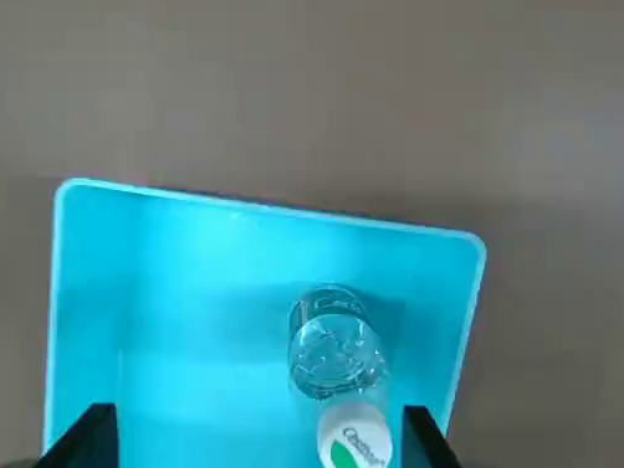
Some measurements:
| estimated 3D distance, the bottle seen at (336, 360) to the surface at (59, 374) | 166 mm. |
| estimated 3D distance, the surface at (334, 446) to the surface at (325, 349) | 77 mm. |
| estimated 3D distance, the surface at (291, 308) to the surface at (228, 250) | 66 mm. |
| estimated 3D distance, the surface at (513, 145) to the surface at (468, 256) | 123 mm. |
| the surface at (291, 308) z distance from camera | 369 mm. |
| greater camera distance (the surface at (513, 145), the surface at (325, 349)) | The surface at (513, 145). |
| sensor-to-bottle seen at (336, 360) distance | 273 mm. |
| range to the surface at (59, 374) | 277 mm. |
